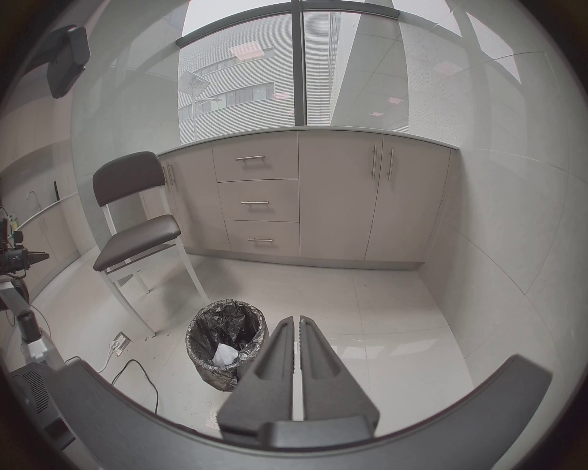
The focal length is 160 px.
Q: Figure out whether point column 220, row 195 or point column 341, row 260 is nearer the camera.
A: Point column 220, row 195.
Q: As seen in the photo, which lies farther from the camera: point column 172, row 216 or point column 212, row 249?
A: Point column 212, row 249.
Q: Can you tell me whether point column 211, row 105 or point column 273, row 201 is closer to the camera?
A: Point column 273, row 201.
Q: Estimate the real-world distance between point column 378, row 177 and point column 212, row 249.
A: About 45.2in.
